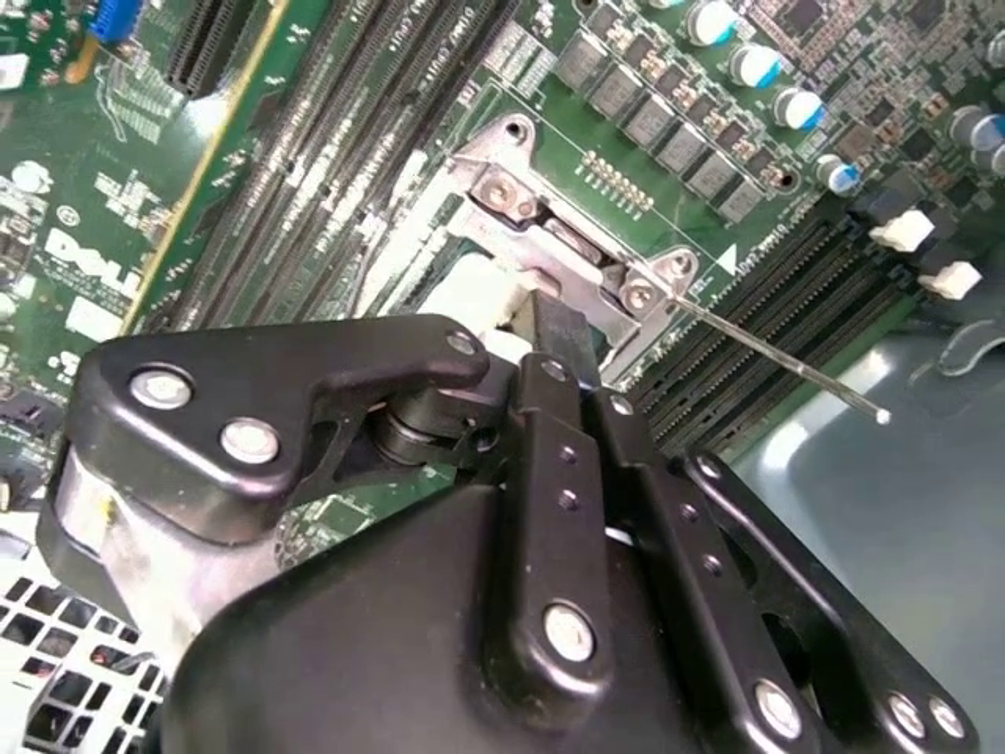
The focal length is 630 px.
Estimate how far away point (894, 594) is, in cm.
14.3
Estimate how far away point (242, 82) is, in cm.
11.7
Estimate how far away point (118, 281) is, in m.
0.173
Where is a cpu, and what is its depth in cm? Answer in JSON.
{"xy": [467, 292], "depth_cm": 16.4}
